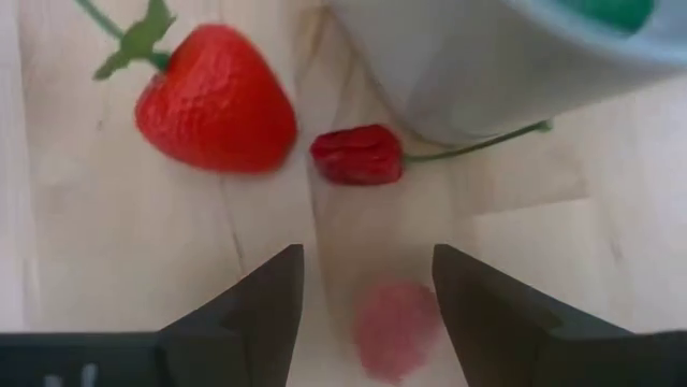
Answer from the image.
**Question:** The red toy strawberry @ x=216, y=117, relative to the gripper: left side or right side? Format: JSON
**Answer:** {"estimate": "left"}

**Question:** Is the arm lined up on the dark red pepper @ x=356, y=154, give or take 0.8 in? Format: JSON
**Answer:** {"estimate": false}

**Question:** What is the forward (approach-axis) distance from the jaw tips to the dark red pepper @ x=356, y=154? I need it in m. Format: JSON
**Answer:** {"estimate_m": 0.007}

